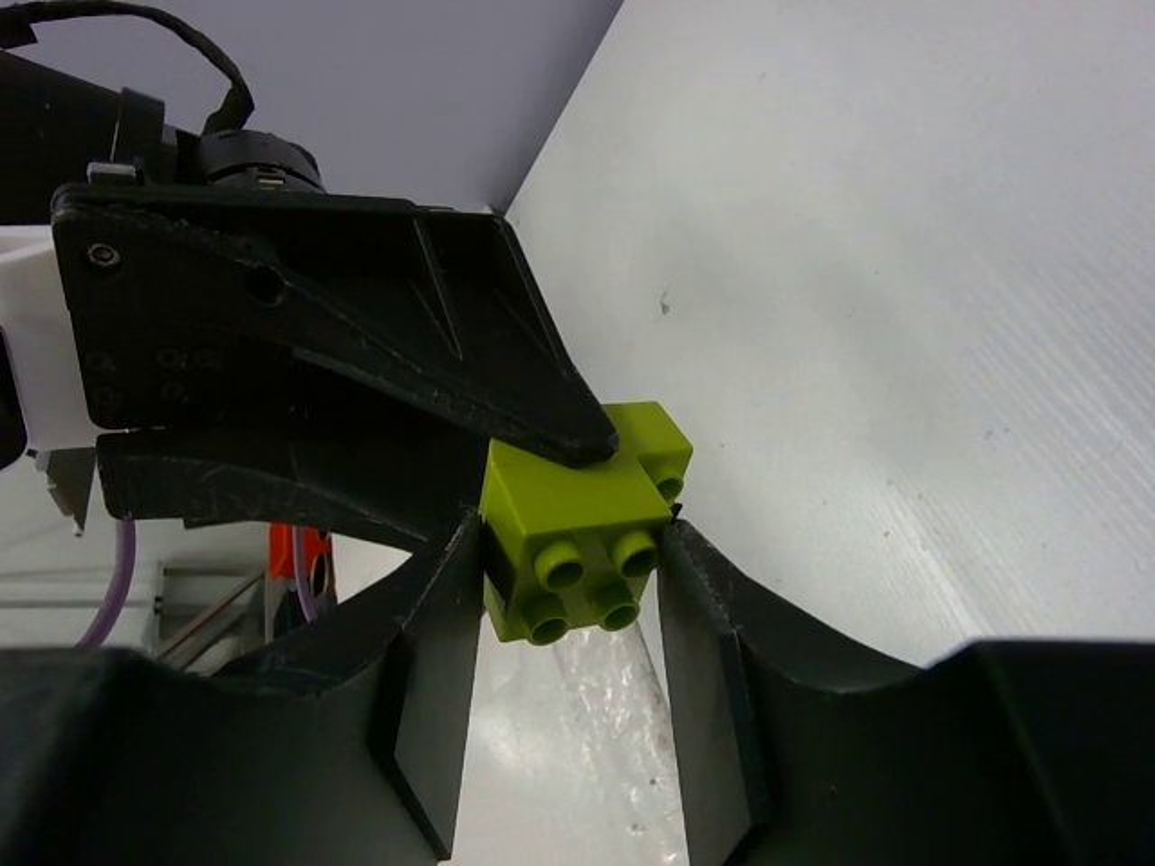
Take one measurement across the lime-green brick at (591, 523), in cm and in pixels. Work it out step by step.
Physical size ≈ 3.6 cm
Opposite edges: (487, 530), (671, 519)
Size in the image = sqrt((671 - 487)^2 + (530 - 519)^2) = 184 px
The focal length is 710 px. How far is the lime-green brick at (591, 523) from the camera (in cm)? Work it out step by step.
Distance from the camera = focal length * physical size / size in the image = 710 * 3.6 / 184 = 13.9 cm
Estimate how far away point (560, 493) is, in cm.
13.6
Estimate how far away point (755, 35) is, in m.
0.473
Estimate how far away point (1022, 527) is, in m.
0.300
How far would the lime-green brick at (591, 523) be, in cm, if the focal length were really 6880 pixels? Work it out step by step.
Distance from the camera = focal length * physical size / size in the image = 6880 * 3.6 / 184 = 134.6 cm
